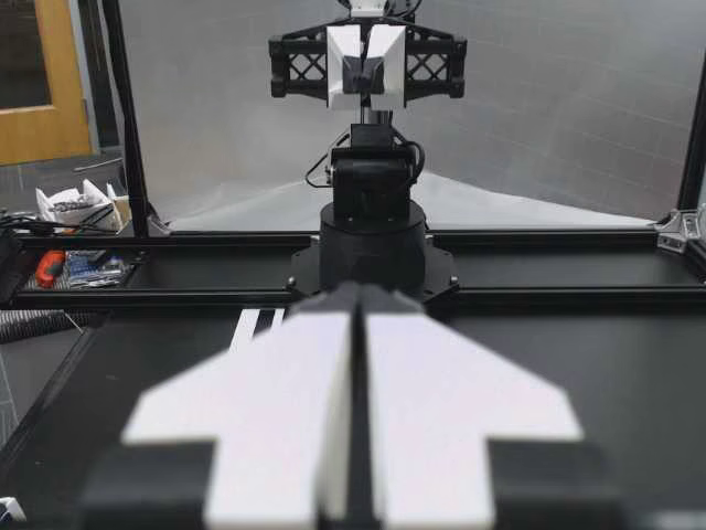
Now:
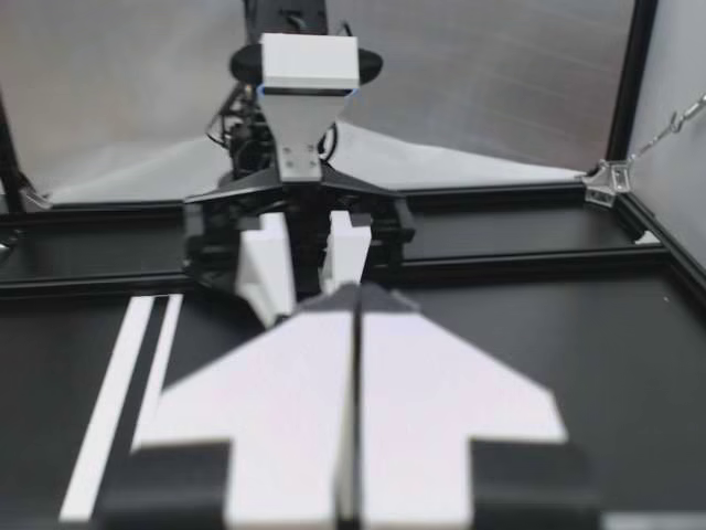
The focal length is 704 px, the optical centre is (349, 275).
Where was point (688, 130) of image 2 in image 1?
out of view
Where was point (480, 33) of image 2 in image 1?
[558, 92]
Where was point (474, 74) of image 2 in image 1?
[552, 129]
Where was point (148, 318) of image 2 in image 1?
[254, 328]
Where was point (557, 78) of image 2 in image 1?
[631, 134]
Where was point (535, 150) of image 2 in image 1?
[609, 200]
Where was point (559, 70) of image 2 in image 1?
[633, 126]
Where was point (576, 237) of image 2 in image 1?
[645, 279]
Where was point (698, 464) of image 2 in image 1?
out of view
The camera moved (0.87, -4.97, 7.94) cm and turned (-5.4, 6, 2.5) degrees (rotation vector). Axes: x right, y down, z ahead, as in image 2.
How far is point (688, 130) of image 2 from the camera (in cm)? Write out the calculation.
Same point in image 1: out of view, so can't triangulate
Estimated depth: about 74.7 cm
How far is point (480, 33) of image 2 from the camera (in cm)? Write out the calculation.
Same point in image 1: (558, 92)
Lens distortion: small
Without the rotation = (558, 92) rotated by (5.4, -6, -2.5) degrees = (475, 17)
Shift in y = 17 - 33 = -16 px
Pixels from centre = 17 - 275 = -258 px
Depth = (focal length * move down - pixels from centre * move ahead) / shift = (704 * (-4.97) - (-258) * 7.94) / (-16) = (-3498.88 - (-2048.52)) / (-16) = -1450.36 / (-16) = 90.6 cm
